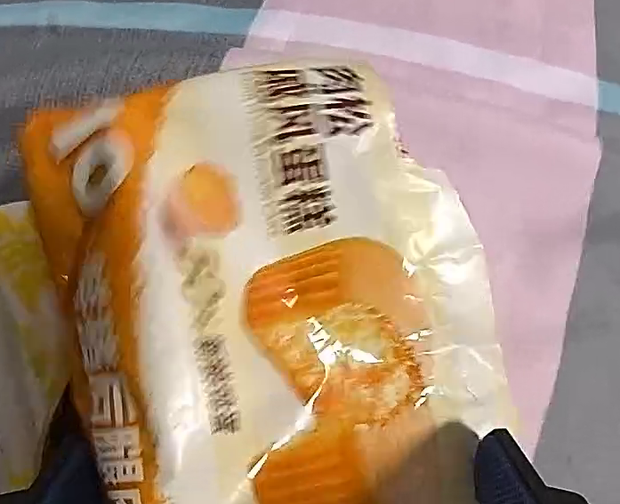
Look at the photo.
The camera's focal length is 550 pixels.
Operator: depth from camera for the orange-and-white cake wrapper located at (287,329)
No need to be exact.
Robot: 0.10 m
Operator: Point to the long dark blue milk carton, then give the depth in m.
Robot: I can't find the long dark blue milk carton in this picture.
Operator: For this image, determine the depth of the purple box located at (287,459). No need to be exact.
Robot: I don't see any purple box in this image.
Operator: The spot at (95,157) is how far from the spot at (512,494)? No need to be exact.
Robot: 0.10 m
